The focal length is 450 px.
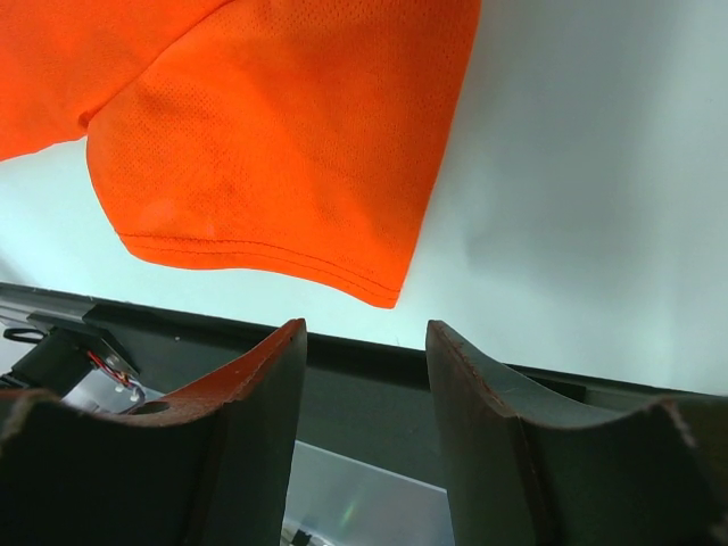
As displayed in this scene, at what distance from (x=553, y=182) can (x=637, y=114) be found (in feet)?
0.100

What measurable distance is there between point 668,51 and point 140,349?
424 millimetres

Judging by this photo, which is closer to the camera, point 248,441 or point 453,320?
point 248,441

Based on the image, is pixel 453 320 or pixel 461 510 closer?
pixel 461 510

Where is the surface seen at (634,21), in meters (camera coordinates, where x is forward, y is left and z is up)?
(0.106, -0.066, 0.062)

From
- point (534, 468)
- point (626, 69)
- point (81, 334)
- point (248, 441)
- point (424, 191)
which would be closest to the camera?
point (534, 468)

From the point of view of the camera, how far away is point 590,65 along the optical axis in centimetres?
11.6

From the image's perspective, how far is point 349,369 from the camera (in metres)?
0.253

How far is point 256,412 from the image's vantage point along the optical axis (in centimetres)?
8.5

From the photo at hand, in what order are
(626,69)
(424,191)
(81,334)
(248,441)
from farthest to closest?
(81,334) → (424,191) → (626,69) → (248,441)

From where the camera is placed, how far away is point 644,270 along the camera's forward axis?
0.480 feet

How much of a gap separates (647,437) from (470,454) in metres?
0.060

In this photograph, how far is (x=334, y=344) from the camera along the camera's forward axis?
10.39 inches

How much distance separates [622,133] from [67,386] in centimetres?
53.3

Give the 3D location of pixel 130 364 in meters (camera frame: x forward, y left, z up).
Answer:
(0.432, 0.232, -0.090)

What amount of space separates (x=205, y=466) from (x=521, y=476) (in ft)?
0.150

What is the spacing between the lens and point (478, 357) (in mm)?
106

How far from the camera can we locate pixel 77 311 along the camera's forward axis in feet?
1.384

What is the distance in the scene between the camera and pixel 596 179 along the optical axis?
0.136 m

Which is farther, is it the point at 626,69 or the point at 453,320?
the point at 453,320

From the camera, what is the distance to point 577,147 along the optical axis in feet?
0.435

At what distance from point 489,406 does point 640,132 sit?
9.6 centimetres

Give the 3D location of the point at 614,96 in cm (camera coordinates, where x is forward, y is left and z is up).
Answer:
(11.9, -6.8, 4.8)
